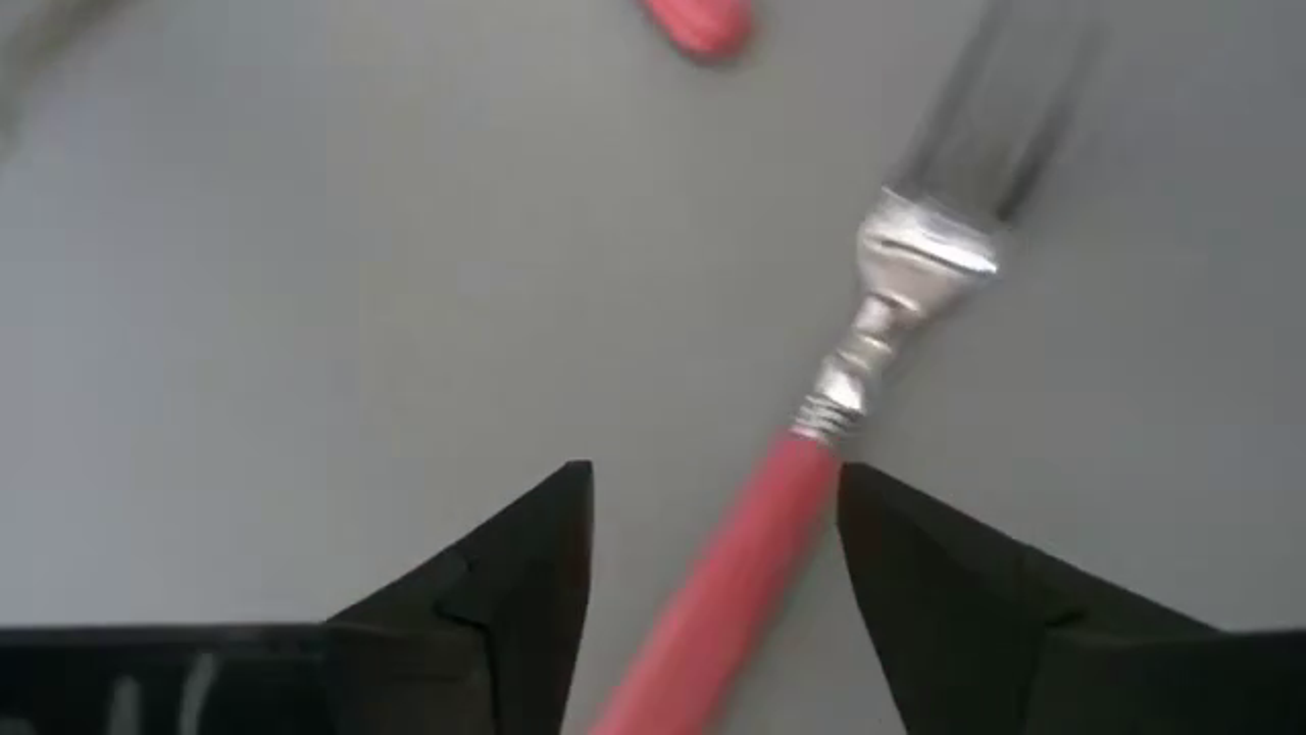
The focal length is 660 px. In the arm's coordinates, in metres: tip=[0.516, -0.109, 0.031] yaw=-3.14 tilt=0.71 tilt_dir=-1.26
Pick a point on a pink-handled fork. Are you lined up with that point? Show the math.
Pink-handled fork: at (819, 509)
Where the gripper would land, going straight down: (740, 506)
Error right in the image ≈ 0.016 m
Error up in the image ≈ -0.001 m
Image right, in the arm's axes = (cos(yaw), sin(yaw)) = (cos(-3.14), sin(-3.14)) = (-1.000, -0.002)
Image up, in the arm's axes = (-sin(yaw), cos(yaw)) = (0.002, -1.000)
Move = error right × image right + error up × image up = 0.016 × (-1.000, -0.002) + (-0.001) × (0.002, -1.000) = (-0.016, 0.001) m
Target = tip + move = (0.516, -0.109) + (-0.016, 0.001) = (0.500, -0.108) m
Distance to move = √((-0.016)² + 0.001²) = 0.016 m
Lined up (within 0.02 m)? 0.016 < 0.02, so yes
